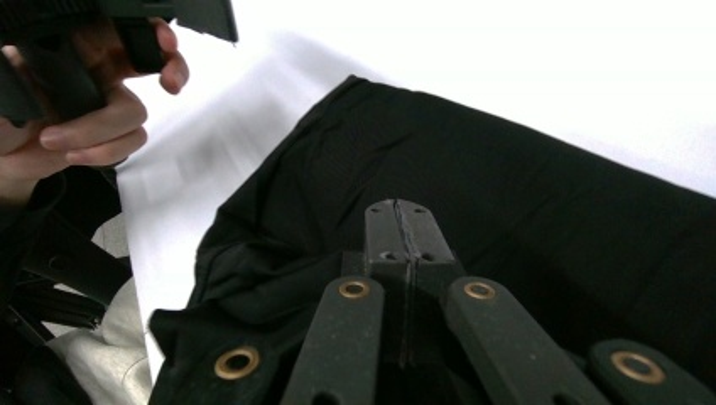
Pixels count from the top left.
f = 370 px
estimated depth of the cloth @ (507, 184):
0.145 meters
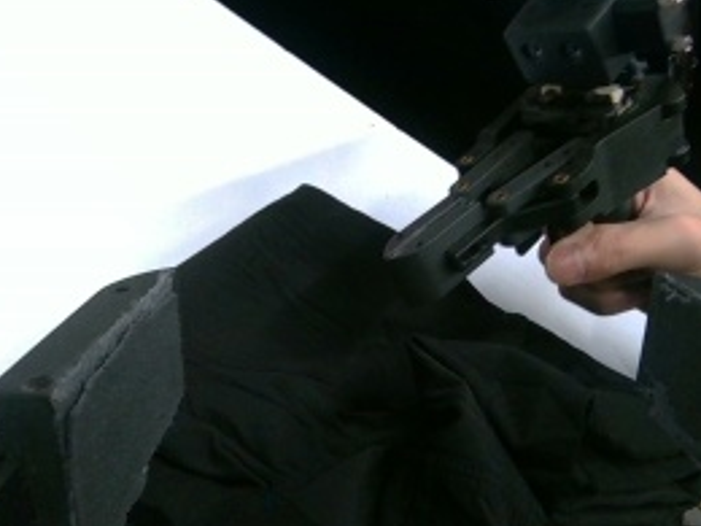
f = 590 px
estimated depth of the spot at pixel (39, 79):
0.298 meters
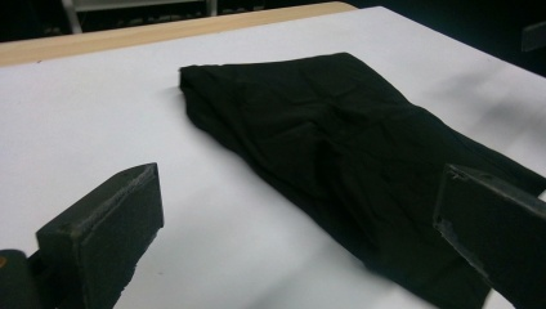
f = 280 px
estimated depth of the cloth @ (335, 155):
0.224 meters
